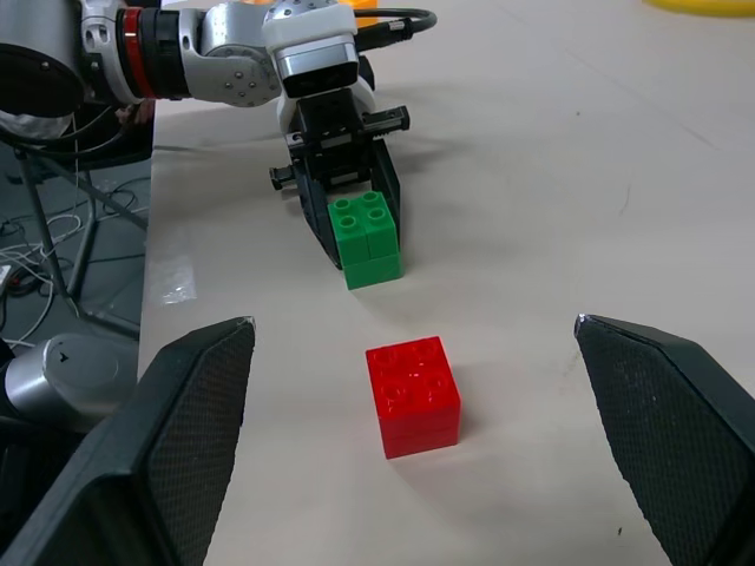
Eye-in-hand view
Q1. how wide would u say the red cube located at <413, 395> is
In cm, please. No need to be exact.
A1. around 3 cm

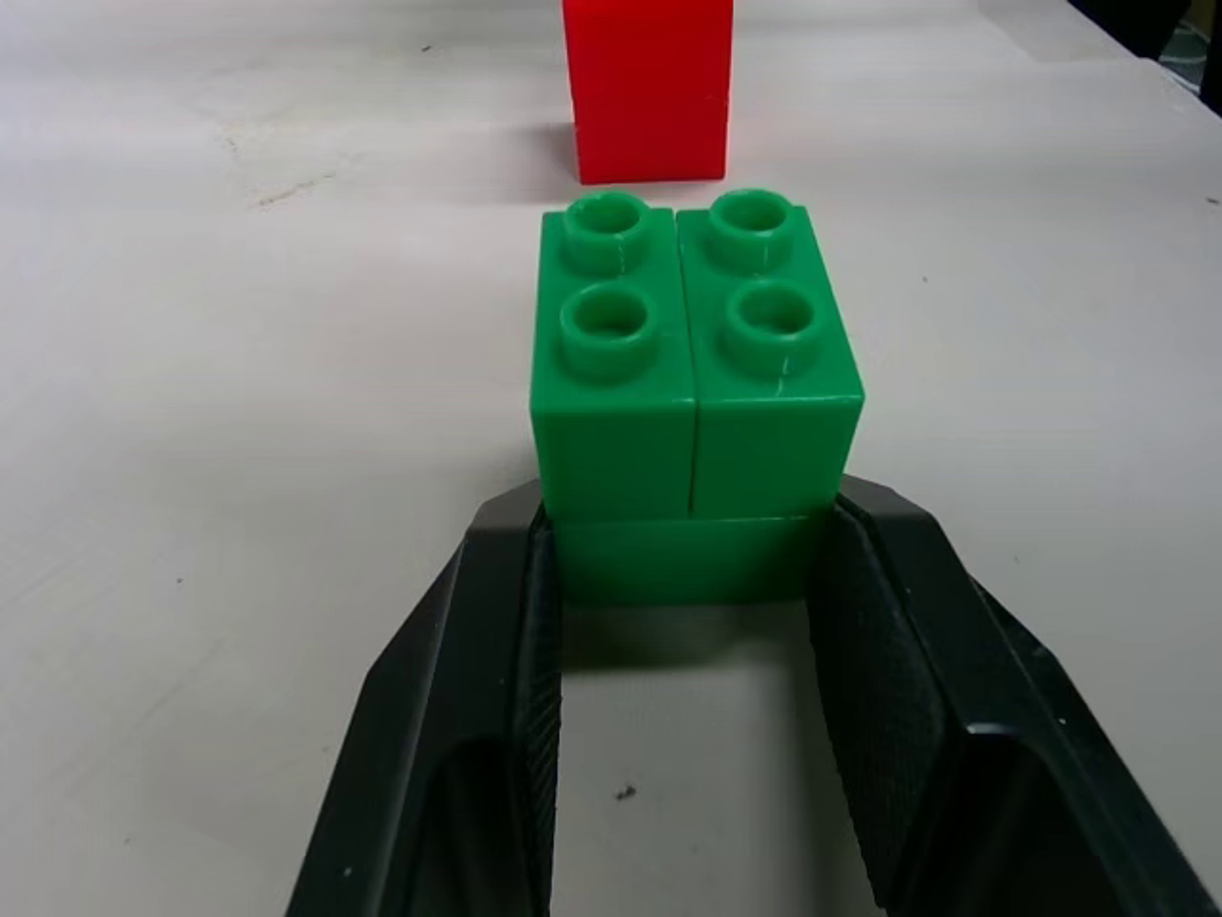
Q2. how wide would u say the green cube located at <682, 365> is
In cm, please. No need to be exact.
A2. around 3 cm

